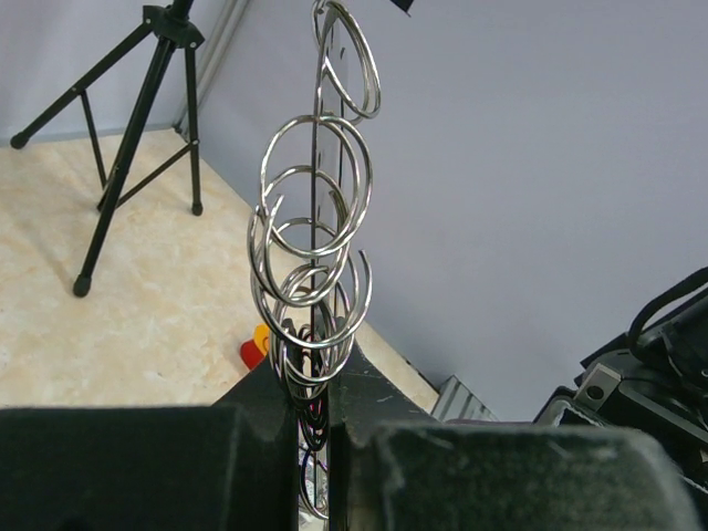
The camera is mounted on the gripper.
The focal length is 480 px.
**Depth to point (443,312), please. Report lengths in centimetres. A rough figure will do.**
85 centimeters

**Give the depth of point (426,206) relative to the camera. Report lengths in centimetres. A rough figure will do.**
80 centimeters

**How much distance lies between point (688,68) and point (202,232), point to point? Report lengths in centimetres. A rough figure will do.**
69 centimeters

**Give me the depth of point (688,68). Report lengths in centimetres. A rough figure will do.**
61 centimeters

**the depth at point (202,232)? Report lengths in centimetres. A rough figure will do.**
76 centimeters

